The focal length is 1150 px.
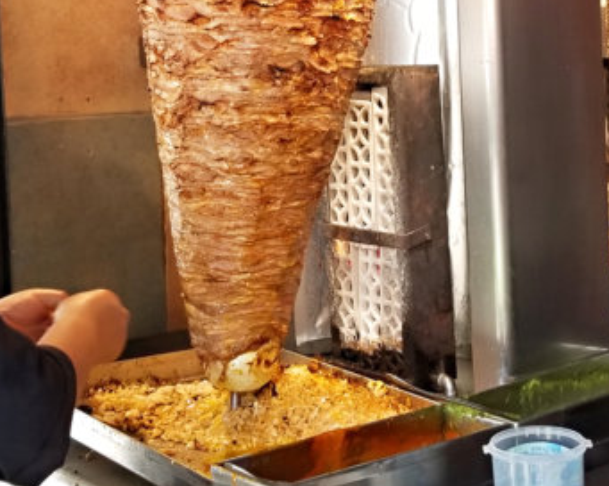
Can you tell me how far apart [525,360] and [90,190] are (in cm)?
139

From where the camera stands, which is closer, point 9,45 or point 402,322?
point 402,322

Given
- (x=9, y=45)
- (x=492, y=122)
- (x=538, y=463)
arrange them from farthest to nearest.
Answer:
(x=9, y=45) → (x=492, y=122) → (x=538, y=463)

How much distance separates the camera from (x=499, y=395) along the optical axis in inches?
86.1

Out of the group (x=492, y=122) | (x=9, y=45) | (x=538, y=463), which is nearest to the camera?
(x=538, y=463)

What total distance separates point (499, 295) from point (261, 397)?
20.0 inches

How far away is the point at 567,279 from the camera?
7.54 ft

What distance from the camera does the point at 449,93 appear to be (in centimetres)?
223

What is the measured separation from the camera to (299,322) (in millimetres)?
2676

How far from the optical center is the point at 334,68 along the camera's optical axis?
2.04 m

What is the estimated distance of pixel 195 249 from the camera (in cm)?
215

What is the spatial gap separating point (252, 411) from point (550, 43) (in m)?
0.92

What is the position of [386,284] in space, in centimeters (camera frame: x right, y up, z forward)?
(17, -8, 235)

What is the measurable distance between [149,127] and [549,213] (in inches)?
53.6

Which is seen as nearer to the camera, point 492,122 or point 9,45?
point 492,122

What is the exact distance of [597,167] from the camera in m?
2.33

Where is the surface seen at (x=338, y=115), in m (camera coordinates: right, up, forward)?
(0.06, 0.23, 2.10)

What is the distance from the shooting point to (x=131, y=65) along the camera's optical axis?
3.18 metres

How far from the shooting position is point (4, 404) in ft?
5.73

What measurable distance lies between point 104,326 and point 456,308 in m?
0.68

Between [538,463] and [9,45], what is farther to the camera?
[9,45]

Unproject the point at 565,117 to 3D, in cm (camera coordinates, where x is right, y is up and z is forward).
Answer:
(52, 25, 225)

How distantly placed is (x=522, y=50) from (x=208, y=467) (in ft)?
3.16
